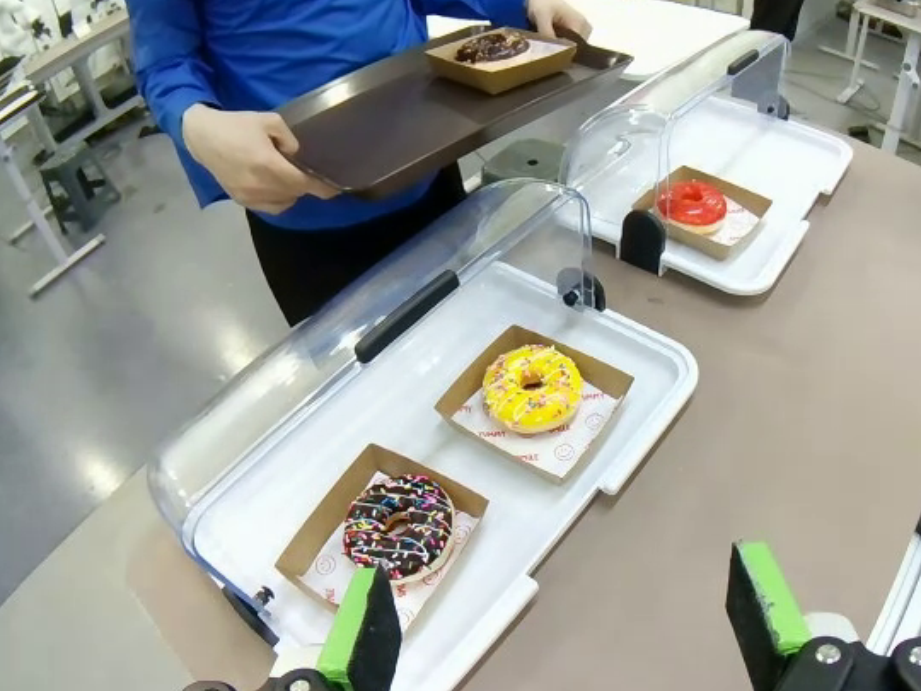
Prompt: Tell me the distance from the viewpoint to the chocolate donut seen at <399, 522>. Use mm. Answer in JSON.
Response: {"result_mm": 476}

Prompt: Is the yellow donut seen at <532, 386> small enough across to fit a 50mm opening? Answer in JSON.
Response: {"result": false}

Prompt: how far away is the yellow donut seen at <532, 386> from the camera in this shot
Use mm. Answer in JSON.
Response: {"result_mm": 584}

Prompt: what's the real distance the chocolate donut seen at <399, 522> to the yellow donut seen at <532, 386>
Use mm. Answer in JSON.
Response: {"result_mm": 185}

